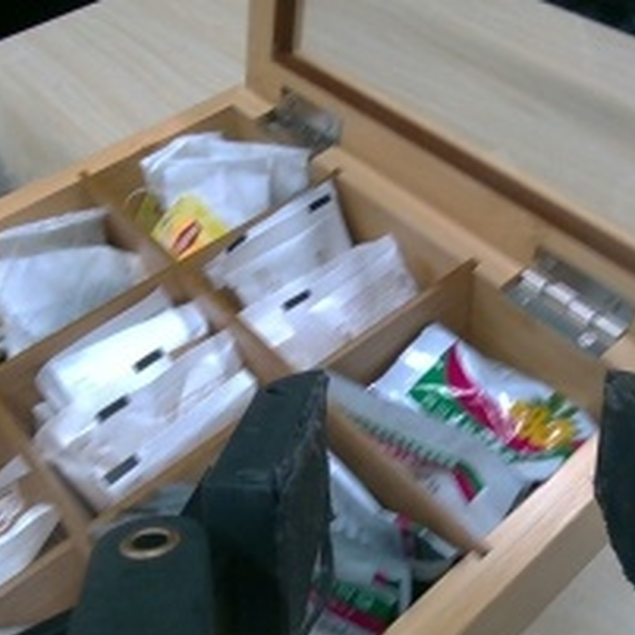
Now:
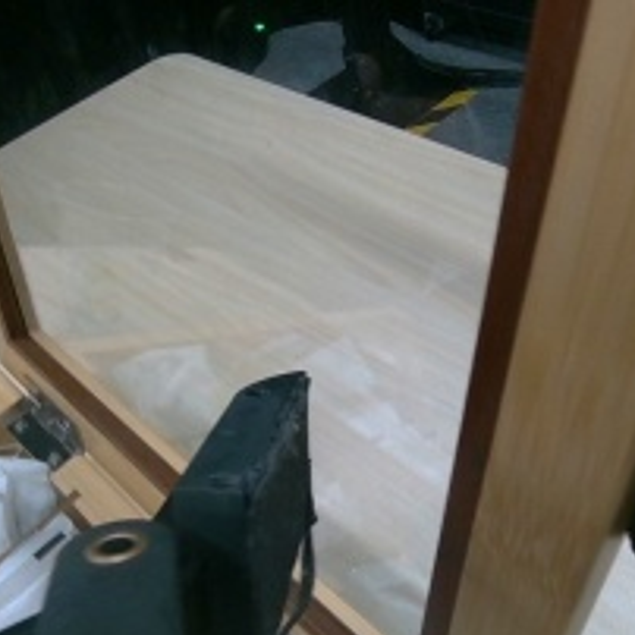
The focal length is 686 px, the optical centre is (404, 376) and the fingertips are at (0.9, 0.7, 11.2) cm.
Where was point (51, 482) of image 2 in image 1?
[311, 165]
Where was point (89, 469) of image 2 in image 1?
[349, 158]
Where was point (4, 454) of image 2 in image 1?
[264, 142]
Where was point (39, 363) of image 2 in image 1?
[301, 72]
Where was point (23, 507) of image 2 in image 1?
[279, 187]
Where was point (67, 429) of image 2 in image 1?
[322, 131]
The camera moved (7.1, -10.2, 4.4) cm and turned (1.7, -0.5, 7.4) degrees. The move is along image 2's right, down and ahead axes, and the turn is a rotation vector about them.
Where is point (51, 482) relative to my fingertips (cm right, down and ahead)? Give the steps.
Same point in image 1: (311, 165)
Lens distortion: small
With the camera's turn undone = (311, 165) rotated by (-1.7, 0.5, -7.4) degrees = (293, 200)
Parallax in y = 200 − 482 = -282 px
Pixels from centre = 200 − 376 = -176 px
Depth = (focal length × move down − pixels from centre × move ahead) / parallax = (686 × (-10.2) − (-176) × 4.4) / (-282) = (-6997.2 − (-774.4)) / (-282) = -6222.8 / (-282) = 22.1 cm
Right of the camera = (x − centre x) × depth / focal length = (51 − 404) × 22.1 / 686 = -11.4 cm
Down from the camera = (y − centre y) × depth / focal length = (482 − 376) × 22.1 / 686 = 3.4 cm
Offset = (right, down, depth) − fingertips = (-11.4, 3.4, 22.1) − (0.9, 0.7, 11.2) = (-12.3, 2.7, 10.9) cm
Between the fingers? no
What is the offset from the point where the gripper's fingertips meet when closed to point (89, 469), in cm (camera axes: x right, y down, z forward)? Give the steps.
Same point in image 1: (349, 158)
Lens distortion: small
With the camera's turn undone = (349, 158) rotated by (-1.7, 0.5, -7.4) degrees = (329, 189)
Parallax in y = 189 − 469 = -280 px
Pixels from centre = 189 − 376 = -187 px
Depth = (focal length × move down − pixels from centre × move ahead) / parallax = (686 × (-10.2) − (-187) × 4.4) / (-280) = (-6997.2 − (-822.8)) / (-280) = -6174.4 / (-280) = 22.1 cm
Right of the camera = (x − centre x) × depth / focal length = (89 − 404) × 22.1 / 686 = -10.1 cm
Down from the camera = (y − centre y) × depth / focal length = (469 − 376) × 22.1 / 686 = 3.0 cm
Offset = (right, down, depth) − fingertips = (-10.1, 3.0, 22.1) − (0.9, 0.7, 11.2) = (-11.0, 2.3, 10.9) cm
Between the fingers? no
